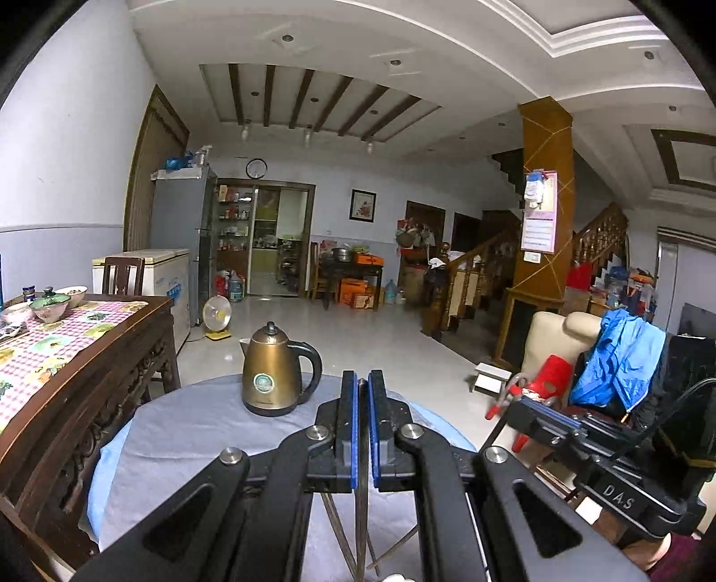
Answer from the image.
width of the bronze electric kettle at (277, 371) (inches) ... 8.0
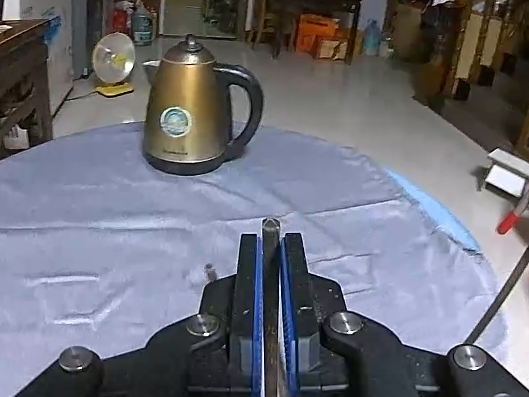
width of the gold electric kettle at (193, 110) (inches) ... 8.1
